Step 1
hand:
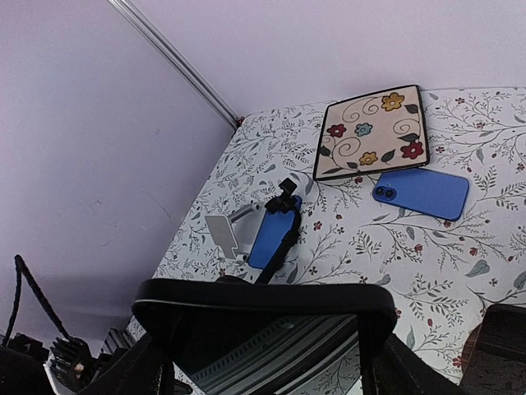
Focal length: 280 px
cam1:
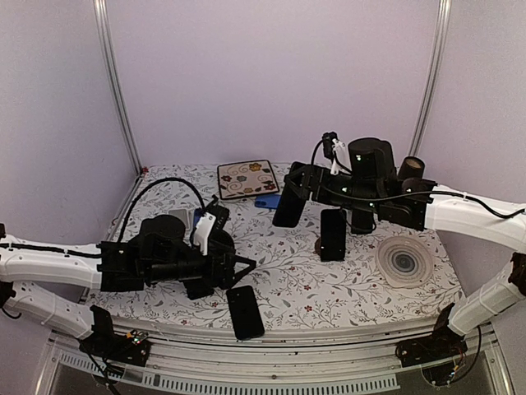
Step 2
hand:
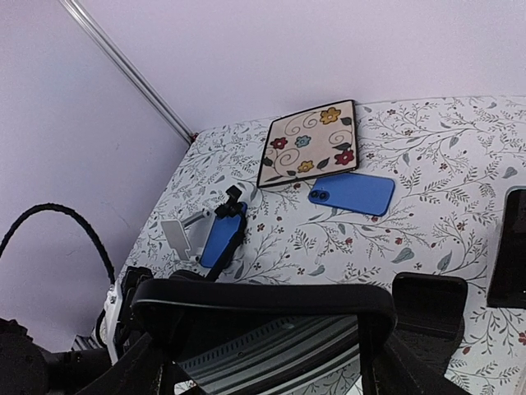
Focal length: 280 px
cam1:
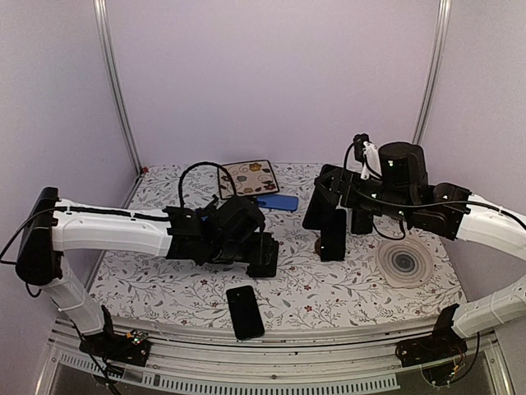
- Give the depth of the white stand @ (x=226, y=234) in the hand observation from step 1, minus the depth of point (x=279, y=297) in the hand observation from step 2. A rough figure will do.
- 422 millimetres
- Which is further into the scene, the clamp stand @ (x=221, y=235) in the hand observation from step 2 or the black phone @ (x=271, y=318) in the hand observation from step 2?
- the clamp stand
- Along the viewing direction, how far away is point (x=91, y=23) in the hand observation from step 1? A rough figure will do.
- about 536 millimetres
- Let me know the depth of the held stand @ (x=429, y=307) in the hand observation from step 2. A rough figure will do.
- about 210 millimetres
